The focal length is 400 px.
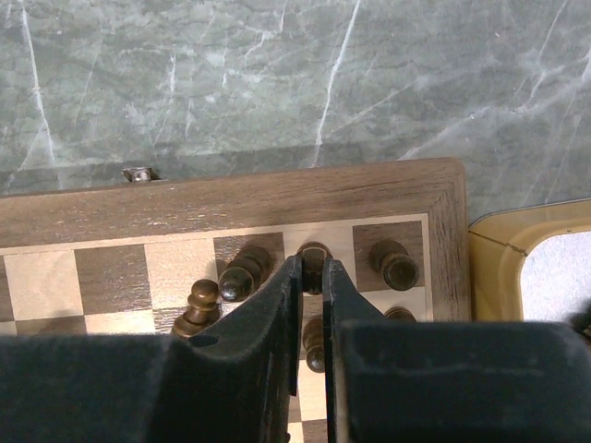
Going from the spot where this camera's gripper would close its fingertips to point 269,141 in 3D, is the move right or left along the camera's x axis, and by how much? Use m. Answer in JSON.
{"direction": "left", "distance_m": 0.020}

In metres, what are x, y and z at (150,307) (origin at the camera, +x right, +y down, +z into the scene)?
(-0.064, 0.039, 0.185)

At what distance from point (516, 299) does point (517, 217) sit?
4.8 centimetres

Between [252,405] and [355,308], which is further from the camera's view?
[355,308]

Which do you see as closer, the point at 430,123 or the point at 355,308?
the point at 355,308

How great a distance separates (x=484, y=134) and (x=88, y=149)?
19.6 centimetres

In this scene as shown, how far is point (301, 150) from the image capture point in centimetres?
19.8

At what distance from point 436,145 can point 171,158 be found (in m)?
0.131

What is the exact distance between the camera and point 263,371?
0.239 ft

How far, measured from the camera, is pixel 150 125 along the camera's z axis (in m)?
0.201

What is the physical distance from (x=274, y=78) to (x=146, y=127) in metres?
0.067

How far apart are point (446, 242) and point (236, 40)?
137mm

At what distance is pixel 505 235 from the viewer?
0.161 meters

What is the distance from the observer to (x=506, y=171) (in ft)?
0.637

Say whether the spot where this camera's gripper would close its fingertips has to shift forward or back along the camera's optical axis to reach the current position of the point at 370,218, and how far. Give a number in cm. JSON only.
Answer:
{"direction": "forward", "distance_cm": 2.6}

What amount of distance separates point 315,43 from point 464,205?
104mm

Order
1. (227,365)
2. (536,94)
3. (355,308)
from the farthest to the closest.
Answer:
(536,94), (355,308), (227,365)

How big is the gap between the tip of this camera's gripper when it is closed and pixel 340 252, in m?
0.032

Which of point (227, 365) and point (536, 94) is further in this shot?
point (536, 94)

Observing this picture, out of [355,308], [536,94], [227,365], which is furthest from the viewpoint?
[536,94]

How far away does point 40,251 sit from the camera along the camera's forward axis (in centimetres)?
18.5

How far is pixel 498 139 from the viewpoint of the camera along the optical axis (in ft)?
0.631

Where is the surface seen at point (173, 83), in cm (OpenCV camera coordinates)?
(-5.8, -6.6, 19.8)

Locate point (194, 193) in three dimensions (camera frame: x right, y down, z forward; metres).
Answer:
(-0.043, -0.012, 0.178)

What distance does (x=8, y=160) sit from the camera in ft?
0.677

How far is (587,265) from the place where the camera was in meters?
0.195

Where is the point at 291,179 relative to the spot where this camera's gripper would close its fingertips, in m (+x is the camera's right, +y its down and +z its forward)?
(-0.009, -0.036, 0.026)
